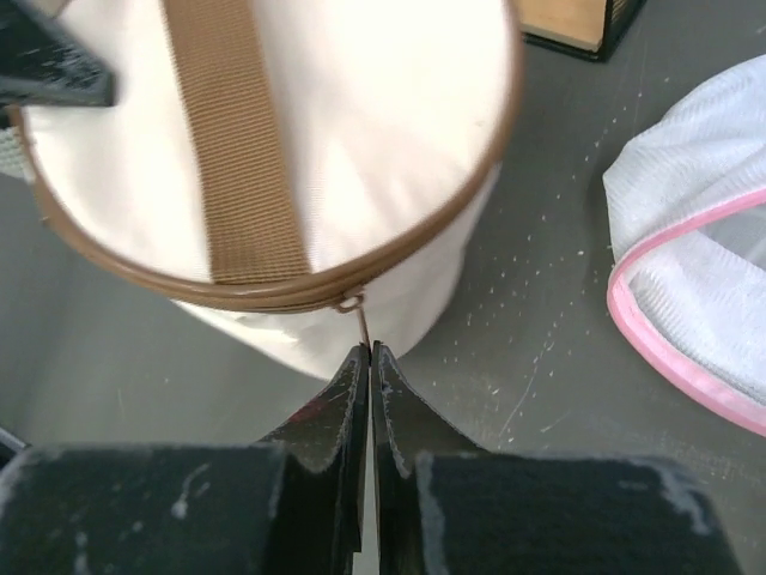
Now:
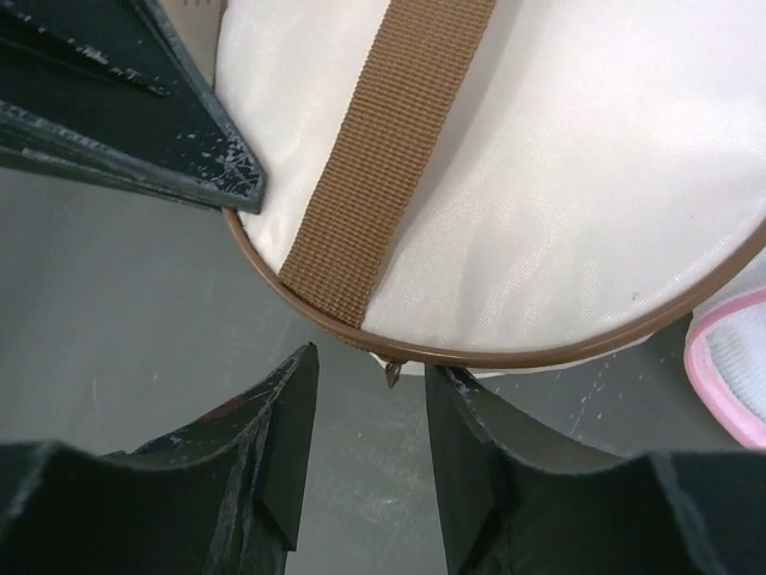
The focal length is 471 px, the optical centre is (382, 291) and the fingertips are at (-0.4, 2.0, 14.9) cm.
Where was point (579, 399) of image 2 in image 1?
[531, 360]
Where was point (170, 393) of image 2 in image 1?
[178, 395]
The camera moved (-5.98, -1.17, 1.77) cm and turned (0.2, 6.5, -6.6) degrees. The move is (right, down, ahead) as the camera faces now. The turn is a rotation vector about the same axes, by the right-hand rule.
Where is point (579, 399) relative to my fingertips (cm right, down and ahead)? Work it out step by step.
Same point in image 1: (531, 360)
Lens distortion: small
Without the rotation = (531, 360) rotated by (-0.2, -6.5, 6.6) degrees = (466, 373)
Parallax in x = 466 - 579 = -113 px
Pixels from centre = 466 - 382 = 84 px
Depth = (focal length * move right - pixels from centre * move ahead) / parallax = (471 * (-5.98) - 84 * 1.77) / (-113) = (-2816.58 - 148.68) / (-113) = -2965.26 / (-113) = 26.2 cm
Right of the camera = (x - centre x) * depth / focal length = (579 - 382) * 26.2 / 471 = 11.0 cm
Down from the camera = (y - centre y) * depth / focal length = (399 - 291) * 26.2 / 471 = 6.0 cm
Offset = (right, down, depth) - fingertips = (11.0, 6.0, 26.2) - (-0.4, 2.0, 14.9) = (11.4, 4.0, 11.3) cm
Would the fingertips close on that exact spot? no
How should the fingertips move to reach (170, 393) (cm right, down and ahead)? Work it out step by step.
Same point in image 1: (178, 395)
Lens distortion: small
Without the rotation = (178, 395) rotated by (-0.2, -6.5, 6.6) degrees = (99, 374)
Parallax in x = 99 - 170 = -71 px
Pixels from centre = 99 - 382 = -283 px
Depth = (focal length * move right - pixels from centre * move ahead) / parallax = (471 * (-5.98) - (-283) * 1.77) / (-71) = (-2816.58 - (-500.91)) / (-71) = -2315.67 / (-71) = 32.6 cm
Right of the camera ~ -14.9 cm
Down from the camera ~ 7.1 cm
Offset = (right, down, depth) - fingertips = (-14.9, 7.1, 32.6) - (-0.4, 2.0, 14.9) = (-14.5, 5.1, 17.7) cm
Would the fingertips close on that exact spot? no
